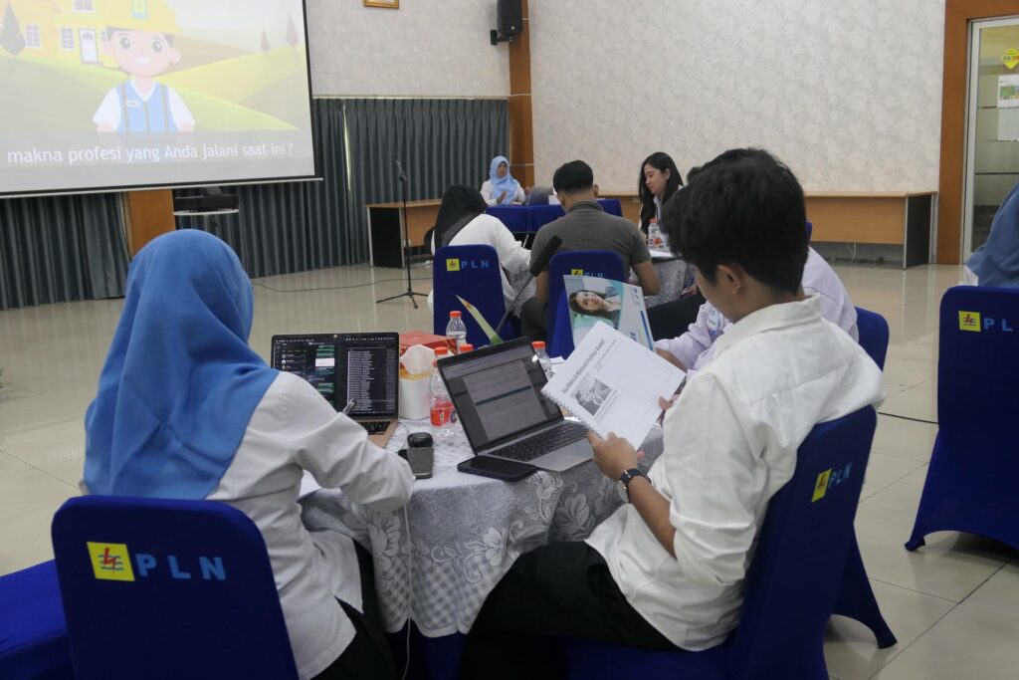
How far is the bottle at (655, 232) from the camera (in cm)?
585.0
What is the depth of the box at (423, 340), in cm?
321.8
